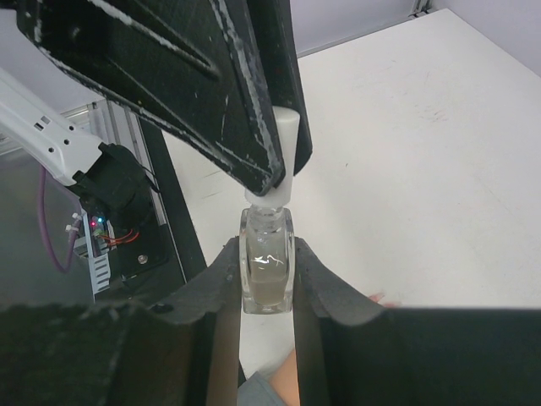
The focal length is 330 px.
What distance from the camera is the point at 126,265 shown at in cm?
48.4

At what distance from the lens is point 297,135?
0.11 m

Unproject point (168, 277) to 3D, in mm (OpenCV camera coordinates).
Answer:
(-149, 102, 476)

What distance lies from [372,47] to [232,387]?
76.6 cm

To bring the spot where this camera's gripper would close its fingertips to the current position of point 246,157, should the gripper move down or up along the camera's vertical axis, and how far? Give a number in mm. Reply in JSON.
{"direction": "up", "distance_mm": 33}

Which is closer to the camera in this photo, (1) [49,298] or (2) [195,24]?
(2) [195,24]

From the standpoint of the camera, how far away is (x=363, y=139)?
0.58 metres

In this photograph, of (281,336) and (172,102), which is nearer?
(172,102)

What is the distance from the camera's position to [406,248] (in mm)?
474

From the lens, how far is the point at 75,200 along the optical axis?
0.56 m

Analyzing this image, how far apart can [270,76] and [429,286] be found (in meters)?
0.43

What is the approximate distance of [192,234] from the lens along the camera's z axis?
1.688ft

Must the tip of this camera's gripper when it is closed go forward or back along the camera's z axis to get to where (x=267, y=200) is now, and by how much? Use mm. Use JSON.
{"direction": "back", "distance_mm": 36}

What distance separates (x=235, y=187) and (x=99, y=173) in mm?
213

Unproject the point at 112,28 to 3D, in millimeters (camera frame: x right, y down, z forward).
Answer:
(-48, -53, 97)

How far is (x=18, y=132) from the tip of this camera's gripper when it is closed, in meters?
0.34

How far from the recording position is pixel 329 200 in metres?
0.53

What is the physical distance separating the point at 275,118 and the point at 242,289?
0.06m

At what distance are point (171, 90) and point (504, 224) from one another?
538 millimetres

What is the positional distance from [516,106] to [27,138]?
75.7 centimetres

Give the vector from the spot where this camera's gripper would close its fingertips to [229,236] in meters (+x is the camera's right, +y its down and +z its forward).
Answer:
(-0.063, 0.027, 0.359)

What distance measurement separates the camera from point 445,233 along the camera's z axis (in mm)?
481

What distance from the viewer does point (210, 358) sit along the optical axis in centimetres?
6.7

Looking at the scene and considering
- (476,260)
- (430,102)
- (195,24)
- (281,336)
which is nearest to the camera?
(195,24)

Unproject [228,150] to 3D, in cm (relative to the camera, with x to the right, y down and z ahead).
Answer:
(-1.3, -1.8, 10.2)

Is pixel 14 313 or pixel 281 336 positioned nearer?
pixel 14 313

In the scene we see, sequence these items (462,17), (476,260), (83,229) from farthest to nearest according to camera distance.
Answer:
(462,17) → (83,229) → (476,260)
